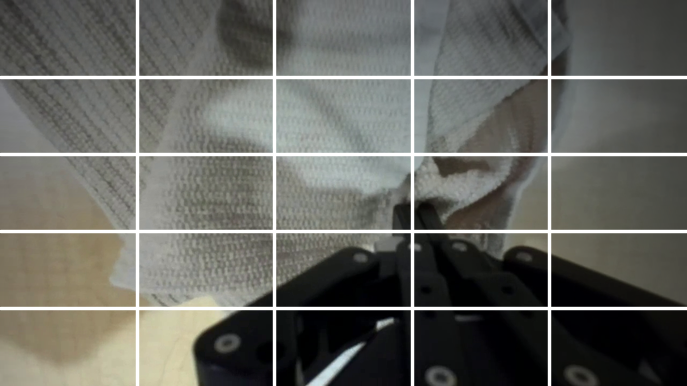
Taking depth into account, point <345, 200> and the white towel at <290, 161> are 29 millimeters apart.
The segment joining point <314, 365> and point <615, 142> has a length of 183 millimeters.
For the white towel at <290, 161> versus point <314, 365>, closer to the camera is point <314, 365>.
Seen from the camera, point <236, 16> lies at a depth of 150 millimeters.
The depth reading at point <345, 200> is 170 millimeters.
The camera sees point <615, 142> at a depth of 195 millimeters.
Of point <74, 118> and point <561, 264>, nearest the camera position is point <561, 264>.
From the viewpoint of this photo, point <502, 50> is 165 millimeters away.
